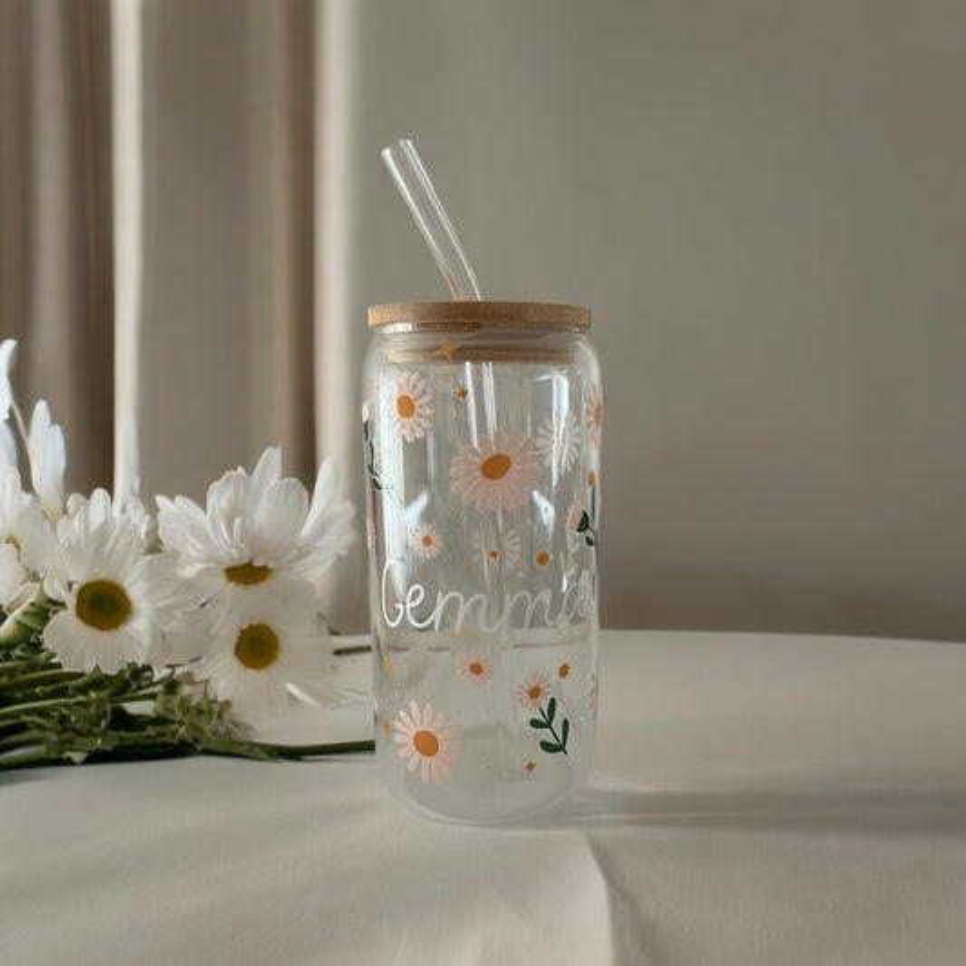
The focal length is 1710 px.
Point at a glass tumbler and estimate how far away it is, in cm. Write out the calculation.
Pixel: (483, 551)
Edge pixels: (483, 301), (486, 820)
Span in the image = √((486 − 483)² + (820 − 301)²) = 519 px
Real span ≈ 14.2 cm
Distance from the camera = focal length × real span ÷ span in the image = 1710 × 14.2 ÷ 519 = 46.8 cm
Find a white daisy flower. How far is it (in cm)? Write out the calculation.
Pixel: (256, 530)
Edge pixels: (165, 546), (352, 511)
Span in the image = √((352 − 165)² + (546 − 511)²) = 190 px
Real span ≈ 5.3 cm
Distance from the camera = focal length × real span ÷ span in the image = 1710 × 5.3 ÷ 190 = 47.7 cm
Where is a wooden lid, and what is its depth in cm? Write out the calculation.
Pixel: (479, 314)
Edge pixels: (370, 314), (589, 314)
Span in the image = 589 − 370 = 219 px
Real span ≈ 5.7 cm
Distance from the camera = focal length × real span ÷ span in the image = 1710 × 5.7 ÷ 219 = 44.5 cm
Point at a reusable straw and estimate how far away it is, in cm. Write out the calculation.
Pixel: (459, 290)
Edge pixels: (405, 138), (508, 774)
Span in the image = √((508 − 405)² + (774 − 138)²) = 644 px
Real span ≈ 18.5 cm
Distance from the camera = focal length × real span ÷ span in the image = 1710 × 18.5 ÷ 644 = 49.1 cm
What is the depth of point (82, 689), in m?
0.50
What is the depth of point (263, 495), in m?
0.47
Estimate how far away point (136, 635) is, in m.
0.47
